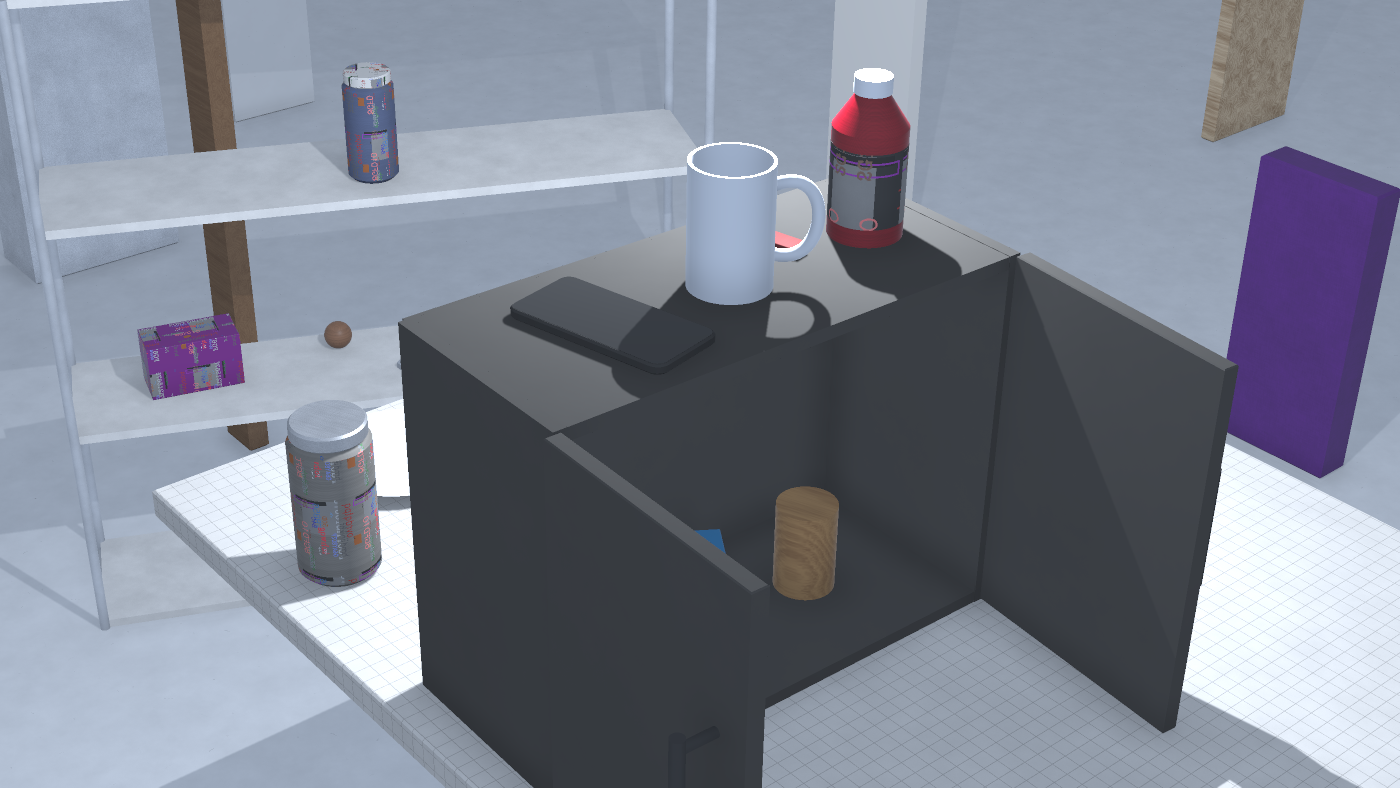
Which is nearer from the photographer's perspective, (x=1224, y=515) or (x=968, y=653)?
(x=968, y=653)

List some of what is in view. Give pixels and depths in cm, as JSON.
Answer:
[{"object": "jar", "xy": [333, 493], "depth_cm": 163.6}, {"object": "bottle", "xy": [868, 165], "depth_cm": 149.6}]

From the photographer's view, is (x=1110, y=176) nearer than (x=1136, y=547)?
No

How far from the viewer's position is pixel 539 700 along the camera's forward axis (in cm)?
142.2

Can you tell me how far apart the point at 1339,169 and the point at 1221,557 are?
1.469 m

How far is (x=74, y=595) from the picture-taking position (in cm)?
287.0

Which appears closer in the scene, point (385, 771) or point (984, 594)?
point (984, 594)

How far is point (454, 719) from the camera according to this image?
5.058ft

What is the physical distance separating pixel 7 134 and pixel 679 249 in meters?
2.417

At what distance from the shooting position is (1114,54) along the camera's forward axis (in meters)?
4.871

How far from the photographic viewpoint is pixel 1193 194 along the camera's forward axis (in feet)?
13.631

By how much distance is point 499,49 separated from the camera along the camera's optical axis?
15.854 ft

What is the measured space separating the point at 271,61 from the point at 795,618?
308.5 cm

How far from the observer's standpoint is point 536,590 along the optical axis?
1.373 metres

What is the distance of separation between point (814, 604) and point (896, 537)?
0.123m

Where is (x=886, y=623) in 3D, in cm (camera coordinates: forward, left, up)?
(164.0, -15.4, -19.0)

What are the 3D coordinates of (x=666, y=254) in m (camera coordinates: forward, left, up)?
(1.516, 0.026, 0.107)

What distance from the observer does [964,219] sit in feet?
13.220
